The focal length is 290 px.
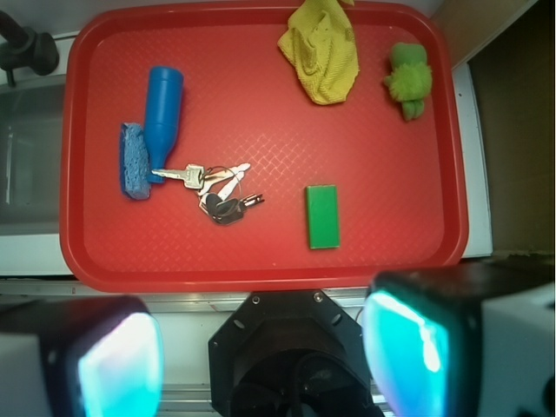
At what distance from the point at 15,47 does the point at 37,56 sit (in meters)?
0.024

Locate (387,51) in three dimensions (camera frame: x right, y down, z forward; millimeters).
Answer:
(139, -182, 311)

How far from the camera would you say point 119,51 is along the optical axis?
306 millimetres

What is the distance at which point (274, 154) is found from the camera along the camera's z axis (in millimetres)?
302

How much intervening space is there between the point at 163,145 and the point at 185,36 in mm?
134

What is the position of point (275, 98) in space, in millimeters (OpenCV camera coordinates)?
(13, -123, 308)

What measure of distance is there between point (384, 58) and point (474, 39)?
0.297ft

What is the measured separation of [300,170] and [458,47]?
0.213 meters

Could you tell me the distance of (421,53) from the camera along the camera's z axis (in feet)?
0.936

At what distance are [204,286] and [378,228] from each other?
186 mm

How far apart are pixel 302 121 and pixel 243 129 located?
6.4 centimetres

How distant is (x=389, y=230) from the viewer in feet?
0.978

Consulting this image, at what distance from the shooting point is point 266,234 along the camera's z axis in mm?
296

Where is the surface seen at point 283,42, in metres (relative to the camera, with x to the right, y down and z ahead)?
(0.021, -0.184, 0.303)

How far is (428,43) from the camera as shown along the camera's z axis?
0.987 feet

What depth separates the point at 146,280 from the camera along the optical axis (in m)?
0.277

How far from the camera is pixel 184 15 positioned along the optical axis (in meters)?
0.295

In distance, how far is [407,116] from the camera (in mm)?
299
